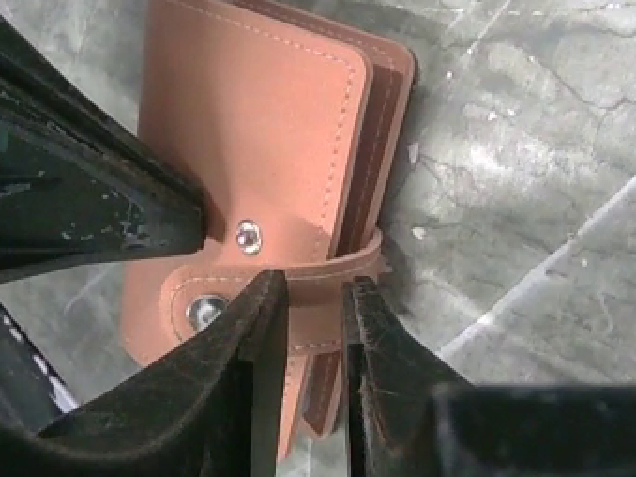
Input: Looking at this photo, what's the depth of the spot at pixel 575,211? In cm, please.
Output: 13.7
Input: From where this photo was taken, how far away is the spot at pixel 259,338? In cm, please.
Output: 11.0
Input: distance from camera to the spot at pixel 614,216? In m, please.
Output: 0.132
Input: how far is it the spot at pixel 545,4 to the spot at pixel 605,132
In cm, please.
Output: 2.6
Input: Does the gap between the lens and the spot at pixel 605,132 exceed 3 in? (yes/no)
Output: Yes
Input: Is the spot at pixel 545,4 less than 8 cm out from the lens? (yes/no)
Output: No
